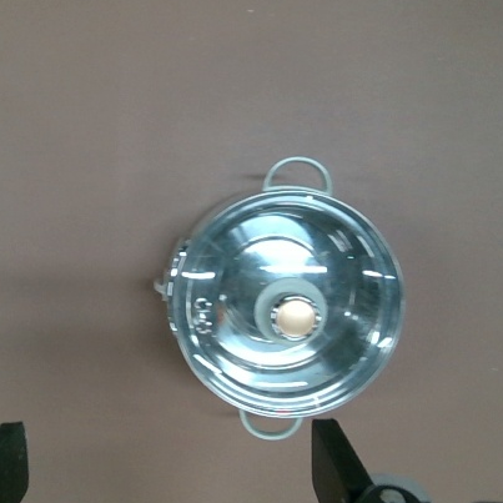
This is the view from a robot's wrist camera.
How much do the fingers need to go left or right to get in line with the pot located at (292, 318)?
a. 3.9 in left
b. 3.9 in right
b. 3.9 in right
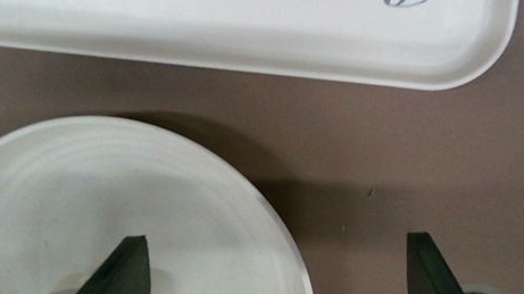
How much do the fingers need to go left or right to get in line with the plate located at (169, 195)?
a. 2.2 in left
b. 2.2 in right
a. 2.2 in left
